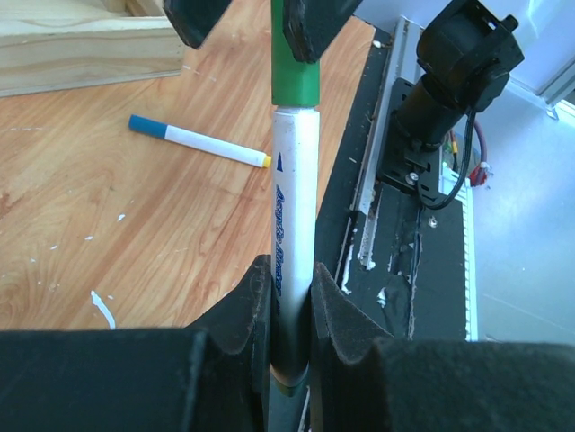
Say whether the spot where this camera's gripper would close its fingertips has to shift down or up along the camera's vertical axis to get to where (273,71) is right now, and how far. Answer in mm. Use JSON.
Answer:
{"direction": "up", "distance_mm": 56}

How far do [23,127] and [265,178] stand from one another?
0.19 metres

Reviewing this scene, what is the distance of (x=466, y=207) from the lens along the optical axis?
16.53 inches

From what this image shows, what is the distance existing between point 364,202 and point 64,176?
0.25 meters

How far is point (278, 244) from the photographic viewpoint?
10.9 cm

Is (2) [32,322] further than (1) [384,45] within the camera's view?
No

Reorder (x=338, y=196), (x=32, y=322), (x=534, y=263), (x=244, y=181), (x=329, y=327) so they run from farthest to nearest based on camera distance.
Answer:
(x=534, y=263) → (x=338, y=196) → (x=244, y=181) → (x=32, y=322) → (x=329, y=327)

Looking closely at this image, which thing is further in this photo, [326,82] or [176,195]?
[326,82]

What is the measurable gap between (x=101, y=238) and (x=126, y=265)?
0.03m

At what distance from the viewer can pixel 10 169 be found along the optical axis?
27.0 centimetres

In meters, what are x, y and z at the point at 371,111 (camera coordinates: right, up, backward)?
(0.102, 0.128, -0.472)

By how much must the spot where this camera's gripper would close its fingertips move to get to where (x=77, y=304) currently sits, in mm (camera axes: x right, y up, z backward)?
(-130, -34, -88)

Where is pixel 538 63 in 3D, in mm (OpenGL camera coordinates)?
(418, 254, -634)

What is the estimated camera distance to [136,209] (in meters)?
0.29

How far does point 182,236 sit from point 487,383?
272 millimetres

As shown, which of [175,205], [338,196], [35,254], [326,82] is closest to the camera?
[35,254]

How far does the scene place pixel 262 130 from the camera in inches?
14.95

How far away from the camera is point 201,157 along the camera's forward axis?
0.34m

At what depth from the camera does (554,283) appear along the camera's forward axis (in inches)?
15.71

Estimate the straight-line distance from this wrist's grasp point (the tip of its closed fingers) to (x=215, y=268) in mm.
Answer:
144

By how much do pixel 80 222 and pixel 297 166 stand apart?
8.71 inches

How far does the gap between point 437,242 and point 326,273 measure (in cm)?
28.2

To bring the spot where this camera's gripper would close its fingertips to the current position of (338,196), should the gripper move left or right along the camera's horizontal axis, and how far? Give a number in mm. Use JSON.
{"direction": "right", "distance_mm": 47}

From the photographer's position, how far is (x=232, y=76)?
0.41 metres

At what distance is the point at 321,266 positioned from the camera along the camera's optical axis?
0.13 m

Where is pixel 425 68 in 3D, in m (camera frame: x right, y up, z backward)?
(0.134, 0.143, -0.375)

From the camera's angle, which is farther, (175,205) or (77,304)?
(175,205)
